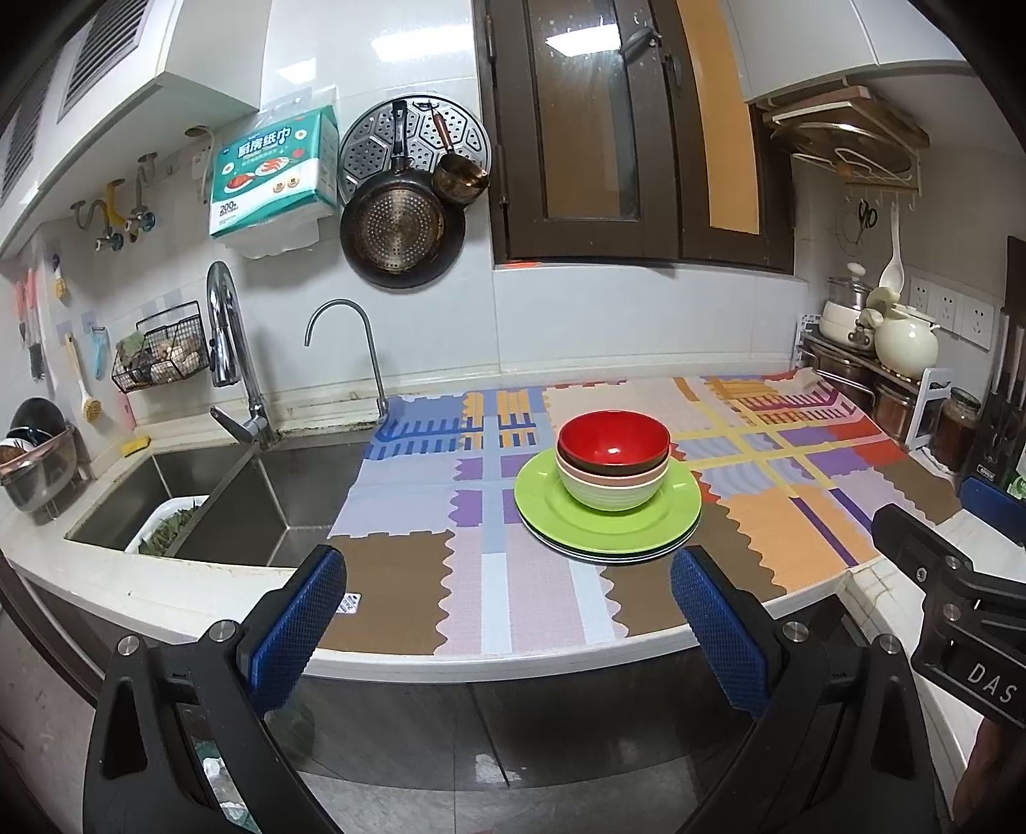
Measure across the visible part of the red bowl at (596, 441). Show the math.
Real span ≈ 12.2 cm
Opposite edges: (557, 443), (669, 443)
Apparent span = 669 − 557 = 112 px
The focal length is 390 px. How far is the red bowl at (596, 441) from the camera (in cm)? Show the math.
Depth = focal length × real span / apparent span = 390 × 12.2 / 112 = 42.5 cm
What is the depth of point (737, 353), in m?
0.76
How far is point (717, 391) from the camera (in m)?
0.71
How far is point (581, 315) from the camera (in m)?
0.71
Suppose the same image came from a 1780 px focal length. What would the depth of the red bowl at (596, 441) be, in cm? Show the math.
Depth = focal length × real span / apparent span = 1780 × 12.2 / 112 = 193.9 cm
